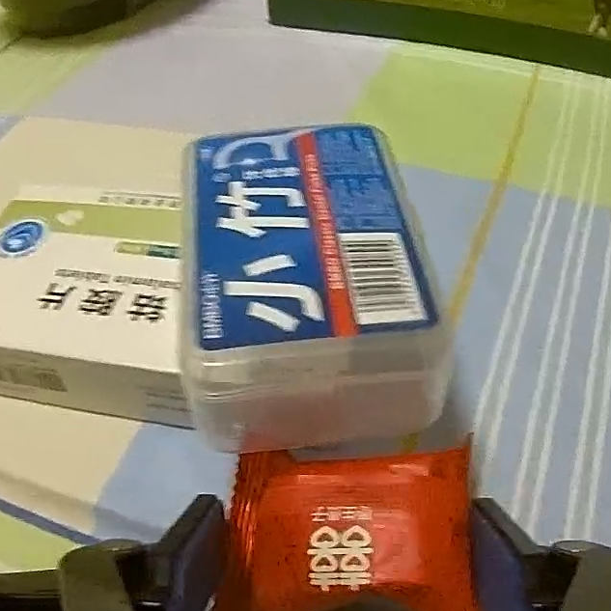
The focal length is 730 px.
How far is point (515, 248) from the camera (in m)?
0.240
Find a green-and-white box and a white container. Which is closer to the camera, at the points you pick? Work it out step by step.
Green-and-white box: at (65, 303), depth ≈ 18.7 cm
White container: at (317, 333), depth ≈ 13.9 cm
Depths: 13.9 < 18.7
Closer: white container
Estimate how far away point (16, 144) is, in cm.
28.8
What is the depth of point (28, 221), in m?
0.211
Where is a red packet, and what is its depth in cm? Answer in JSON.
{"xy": [327, 534], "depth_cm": 13.3}
